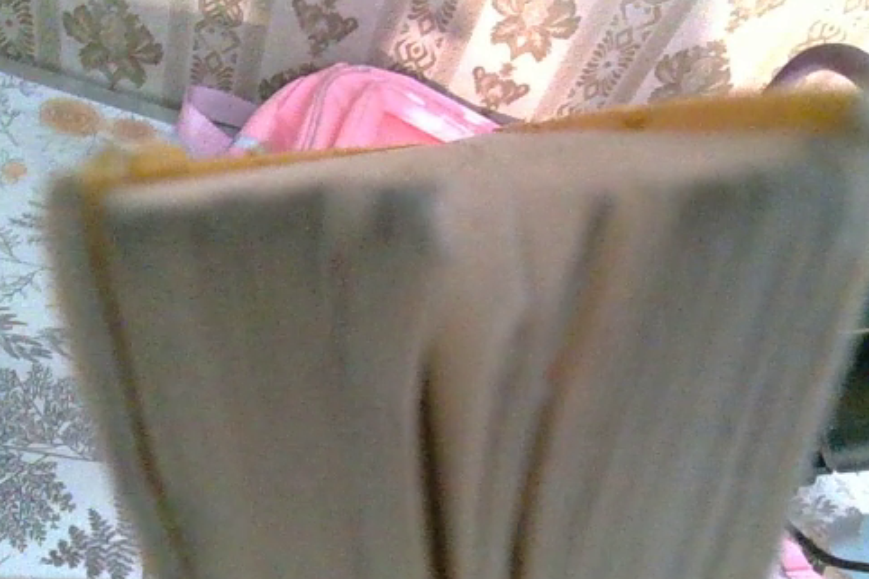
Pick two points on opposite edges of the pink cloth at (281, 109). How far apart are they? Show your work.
True span ~ 20.4 cm
Opposite edges: (182, 115), (452, 101)
Apparent span = sqrt((452 - 182)**2 + (115 - 101)**2) = 270 px
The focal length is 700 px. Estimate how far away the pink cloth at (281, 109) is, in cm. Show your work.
Distance from the camera = focal length * true span / apparent span = 700 * 20.4 / 270 = 52.9 cm
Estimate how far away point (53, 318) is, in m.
0.405
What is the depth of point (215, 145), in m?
0.524
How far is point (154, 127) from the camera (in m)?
0.520
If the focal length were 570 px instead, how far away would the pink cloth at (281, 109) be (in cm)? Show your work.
Distance from the camera = focal length * true span / apparent span = 570 * 20.4 / 270 = 43.1 cm
